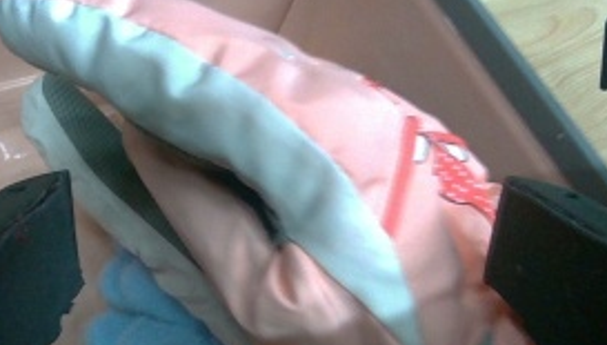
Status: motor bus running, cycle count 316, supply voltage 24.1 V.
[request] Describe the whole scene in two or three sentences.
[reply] A padded pink fabric item with pale blue trim and a red printed design lies in what looks like a box or bin. Something soft and blue is beneath it, and a light wood-grain surface shows at the upper right. Dark gripper fingers are visible at the left and right edges.
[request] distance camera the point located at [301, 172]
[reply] Along the camera's viewing axis, the point located at [301, 172] is 9.2cm out.
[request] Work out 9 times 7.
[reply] 63
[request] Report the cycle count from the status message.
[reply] The cycle count is 316.
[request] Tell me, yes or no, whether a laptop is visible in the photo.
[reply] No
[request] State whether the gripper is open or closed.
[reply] Open
